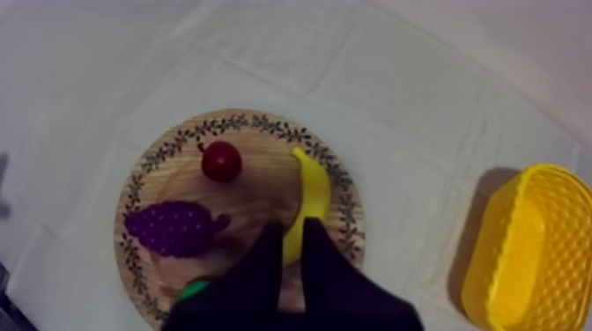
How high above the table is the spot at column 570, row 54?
About 4 inches
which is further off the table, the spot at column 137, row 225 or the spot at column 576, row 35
The spot at column 576, row 35
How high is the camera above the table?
About 16 inches
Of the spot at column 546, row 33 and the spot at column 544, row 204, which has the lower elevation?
The spot at column 544, row 204
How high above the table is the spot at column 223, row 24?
About 0 inches
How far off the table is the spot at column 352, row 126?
About 0 inches
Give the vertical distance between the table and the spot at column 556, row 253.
About 1 inch
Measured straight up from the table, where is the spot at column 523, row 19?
About 3 inches
